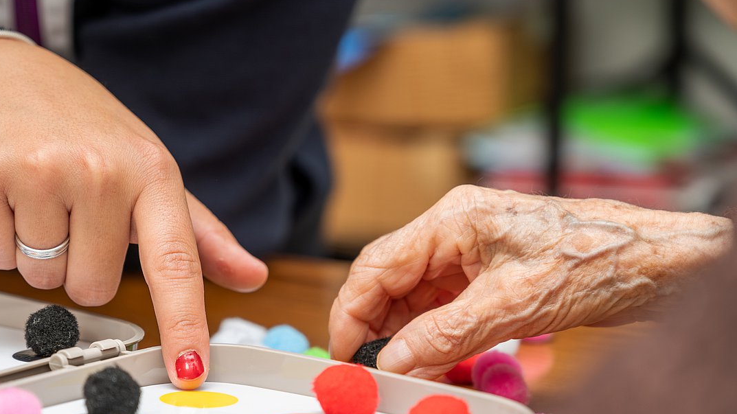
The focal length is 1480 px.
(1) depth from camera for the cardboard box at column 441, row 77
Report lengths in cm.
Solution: 183
